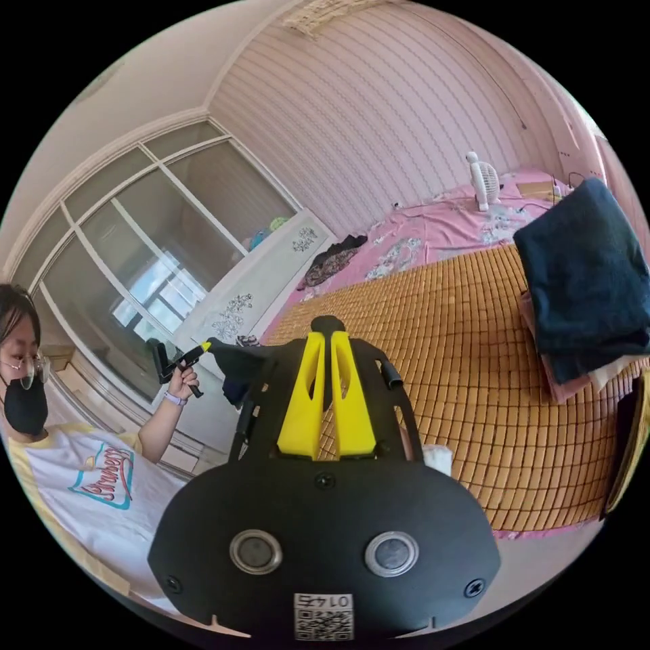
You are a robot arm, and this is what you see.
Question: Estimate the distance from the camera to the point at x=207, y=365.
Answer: 1.168 meters

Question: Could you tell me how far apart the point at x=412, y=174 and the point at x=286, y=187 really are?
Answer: 1.305 meters

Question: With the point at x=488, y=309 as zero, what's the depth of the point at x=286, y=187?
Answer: 1.301 meters

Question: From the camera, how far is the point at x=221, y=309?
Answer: 1.275 meters

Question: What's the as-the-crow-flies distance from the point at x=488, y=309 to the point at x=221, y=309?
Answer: 1.496 meters

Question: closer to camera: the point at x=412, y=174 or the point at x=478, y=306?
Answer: the point at x=478, y=306

